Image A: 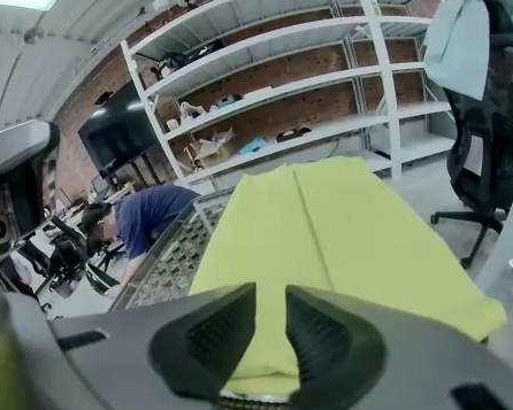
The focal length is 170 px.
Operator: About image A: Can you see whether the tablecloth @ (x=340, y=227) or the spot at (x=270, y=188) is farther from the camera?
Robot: The spot at (x=270, y=188).
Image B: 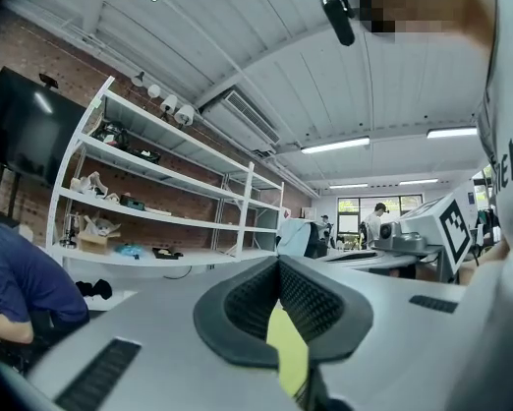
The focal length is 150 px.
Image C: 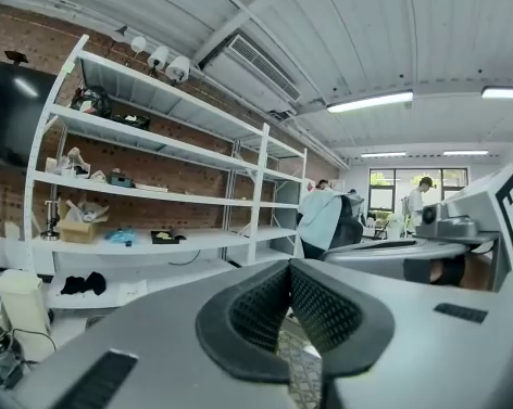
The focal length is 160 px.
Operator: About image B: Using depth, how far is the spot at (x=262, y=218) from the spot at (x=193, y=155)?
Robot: 183.9 centimeters.
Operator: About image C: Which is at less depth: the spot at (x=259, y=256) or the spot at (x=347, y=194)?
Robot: The spot at (x=347, y=194).
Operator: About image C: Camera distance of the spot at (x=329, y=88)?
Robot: 193.8 centimeters.
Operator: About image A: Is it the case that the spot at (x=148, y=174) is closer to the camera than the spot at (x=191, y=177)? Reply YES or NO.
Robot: NO.
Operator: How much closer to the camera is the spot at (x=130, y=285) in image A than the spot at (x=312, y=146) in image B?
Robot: 191.4 centimeters.
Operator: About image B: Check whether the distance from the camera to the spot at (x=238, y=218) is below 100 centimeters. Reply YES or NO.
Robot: NO.
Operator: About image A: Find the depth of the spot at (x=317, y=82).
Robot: 106.4 centimeters.
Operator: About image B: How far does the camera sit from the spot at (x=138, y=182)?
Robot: 157.6 centimeters.
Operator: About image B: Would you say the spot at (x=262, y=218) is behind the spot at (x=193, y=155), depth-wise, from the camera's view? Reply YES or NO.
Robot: YES.
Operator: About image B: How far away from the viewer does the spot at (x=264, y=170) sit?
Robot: 351.3 centimeters.
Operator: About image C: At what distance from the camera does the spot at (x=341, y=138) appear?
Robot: 363.4 centimeters.
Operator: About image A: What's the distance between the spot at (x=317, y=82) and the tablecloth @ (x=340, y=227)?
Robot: 126.6 centimeters.
